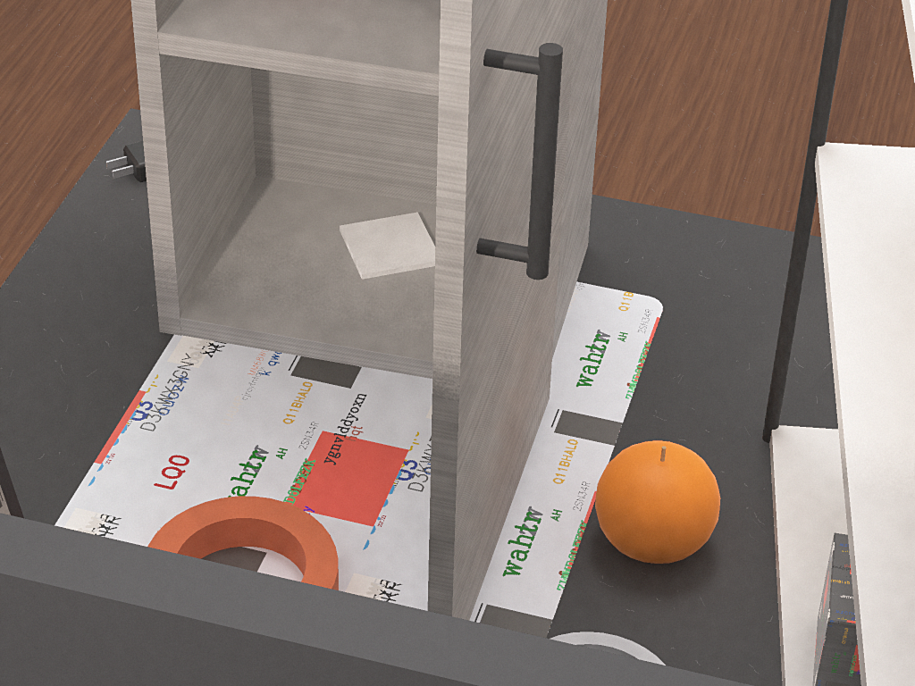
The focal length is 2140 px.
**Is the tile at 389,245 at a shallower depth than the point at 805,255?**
no

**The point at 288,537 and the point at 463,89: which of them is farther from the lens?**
the point at 288,537

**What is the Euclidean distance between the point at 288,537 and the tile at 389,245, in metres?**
0.29 metres

